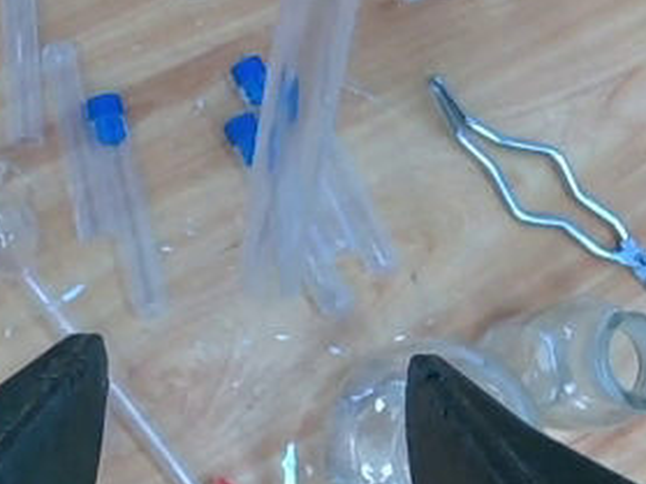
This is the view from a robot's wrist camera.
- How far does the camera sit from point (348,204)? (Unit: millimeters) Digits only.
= 360
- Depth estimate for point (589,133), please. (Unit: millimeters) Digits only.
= 399
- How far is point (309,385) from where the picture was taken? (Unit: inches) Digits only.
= 13.4
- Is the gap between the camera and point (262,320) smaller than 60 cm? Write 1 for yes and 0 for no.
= 1
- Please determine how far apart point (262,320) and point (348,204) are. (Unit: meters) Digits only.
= 0.058
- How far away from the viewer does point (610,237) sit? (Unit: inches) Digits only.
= 15.4
